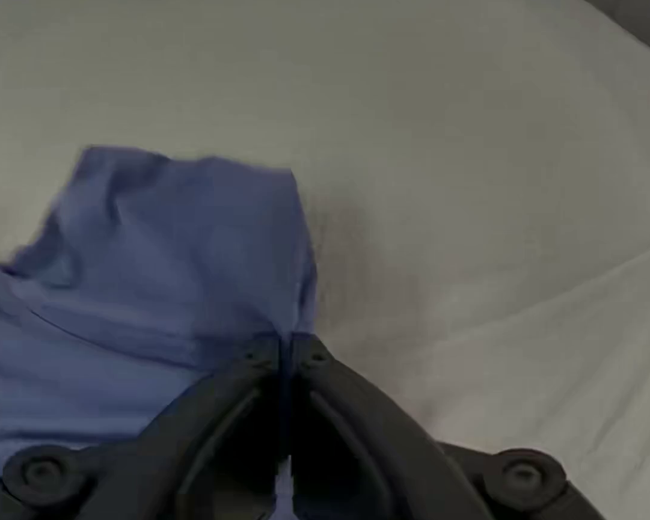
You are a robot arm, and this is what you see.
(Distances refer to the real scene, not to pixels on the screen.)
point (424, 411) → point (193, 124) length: 26 cm.
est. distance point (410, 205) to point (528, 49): 37 cm.
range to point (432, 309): 20 cm.
